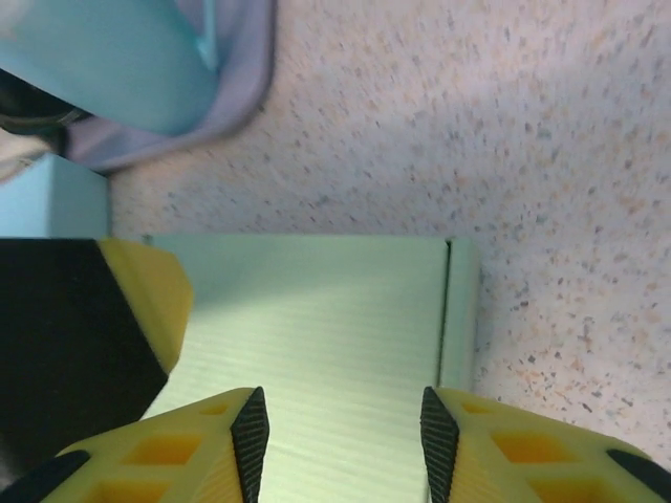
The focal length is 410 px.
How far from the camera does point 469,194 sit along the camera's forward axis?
173 mm

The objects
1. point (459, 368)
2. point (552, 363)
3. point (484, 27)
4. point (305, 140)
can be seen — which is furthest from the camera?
point (305, 140)

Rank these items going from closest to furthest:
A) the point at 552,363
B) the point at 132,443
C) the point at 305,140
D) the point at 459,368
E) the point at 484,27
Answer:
1. the point at 132,443
2. the point at 459,368
3. the point at 552,363
4. the point at 484,27
5. the point at 305,140

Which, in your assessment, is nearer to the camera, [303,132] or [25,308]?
[25,308]

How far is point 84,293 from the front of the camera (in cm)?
8.5

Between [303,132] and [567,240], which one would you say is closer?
[567,240]

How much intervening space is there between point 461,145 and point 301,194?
3.21 inches

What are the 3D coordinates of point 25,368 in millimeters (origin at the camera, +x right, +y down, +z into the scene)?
(-57, 21, 75)

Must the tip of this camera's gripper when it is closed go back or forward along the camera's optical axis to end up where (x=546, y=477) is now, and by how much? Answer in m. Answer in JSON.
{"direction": "back", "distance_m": 0.037}

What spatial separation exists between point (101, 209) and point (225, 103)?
0.371 feet

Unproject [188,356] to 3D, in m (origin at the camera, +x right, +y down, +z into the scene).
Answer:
(-0.062, 0.042, 0.169)

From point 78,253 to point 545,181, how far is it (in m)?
0.159

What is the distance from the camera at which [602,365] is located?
0.140 m

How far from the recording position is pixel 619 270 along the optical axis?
14.3cm

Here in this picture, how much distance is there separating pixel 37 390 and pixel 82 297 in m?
0.019

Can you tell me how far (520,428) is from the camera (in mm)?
69

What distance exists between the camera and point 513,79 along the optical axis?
175mm

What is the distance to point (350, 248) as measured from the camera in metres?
0.147

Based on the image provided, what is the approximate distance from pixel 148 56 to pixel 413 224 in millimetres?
154

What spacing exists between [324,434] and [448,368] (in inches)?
1.86

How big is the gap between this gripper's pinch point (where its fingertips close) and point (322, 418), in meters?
0.050

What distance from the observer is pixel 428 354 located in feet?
0.417

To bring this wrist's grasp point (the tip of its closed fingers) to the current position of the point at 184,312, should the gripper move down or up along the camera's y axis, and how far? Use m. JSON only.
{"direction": "up", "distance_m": 0.019}

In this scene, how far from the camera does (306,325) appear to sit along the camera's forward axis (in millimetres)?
148

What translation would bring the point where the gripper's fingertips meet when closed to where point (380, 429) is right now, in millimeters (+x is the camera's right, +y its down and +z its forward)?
(12, 20, 36)

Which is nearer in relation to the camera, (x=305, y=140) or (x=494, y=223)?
(x=494, y=223)

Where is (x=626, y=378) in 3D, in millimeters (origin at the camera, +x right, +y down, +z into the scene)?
(97, 41, 136)
